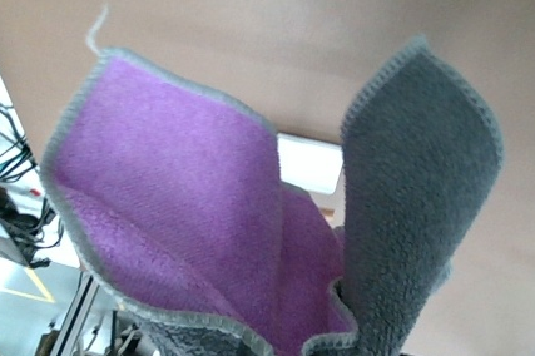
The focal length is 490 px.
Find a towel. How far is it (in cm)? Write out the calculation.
Pixel: (223, 260)
Edges: (81, 90), (431, 291)
Size in pixels = √((431 − 81)² + (291 − 90)²) = 404 px
Real size ≈ 14.5 cm
Distance from the camera = focal length × real size / size in pixels = 490 × 14.5 / 404 = 17.6 cm
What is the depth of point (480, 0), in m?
0.452
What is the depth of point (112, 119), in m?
0.181
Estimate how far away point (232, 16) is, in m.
0.519
